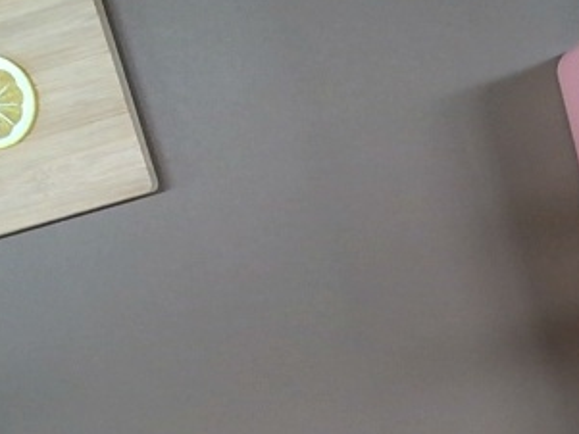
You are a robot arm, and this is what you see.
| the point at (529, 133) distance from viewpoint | 19.3 inches |
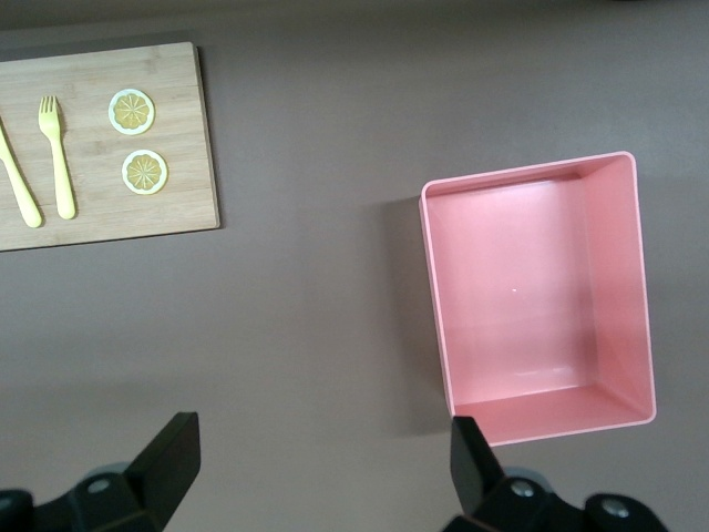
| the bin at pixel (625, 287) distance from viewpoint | 20.4 inches |
